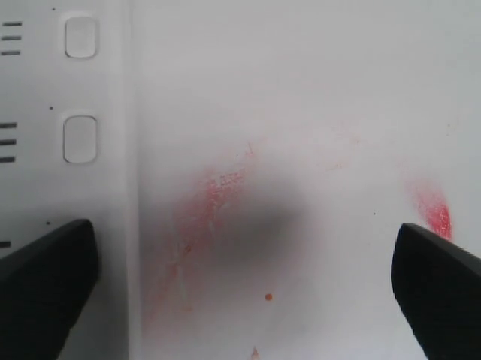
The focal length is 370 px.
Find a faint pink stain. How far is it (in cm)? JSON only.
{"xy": [428, 198], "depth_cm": 17.2}
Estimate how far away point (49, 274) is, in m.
0.096
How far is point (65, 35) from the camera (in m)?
0.144
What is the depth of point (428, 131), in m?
0.180
